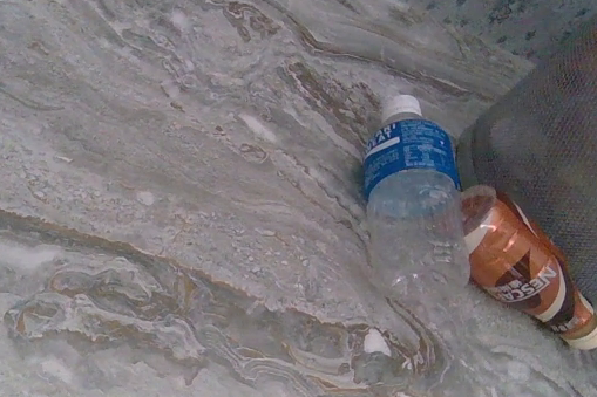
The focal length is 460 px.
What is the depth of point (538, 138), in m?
0.363
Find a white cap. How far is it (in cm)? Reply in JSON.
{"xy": [400, 103], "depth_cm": 36.0}
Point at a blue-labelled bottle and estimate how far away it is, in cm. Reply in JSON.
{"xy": [419, 250], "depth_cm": 29.0}
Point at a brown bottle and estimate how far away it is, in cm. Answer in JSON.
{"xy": [517, 264], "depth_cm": 32.4}
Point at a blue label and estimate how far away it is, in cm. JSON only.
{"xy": [413, 143], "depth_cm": 32.1}
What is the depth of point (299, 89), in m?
0.386
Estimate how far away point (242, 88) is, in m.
0.360
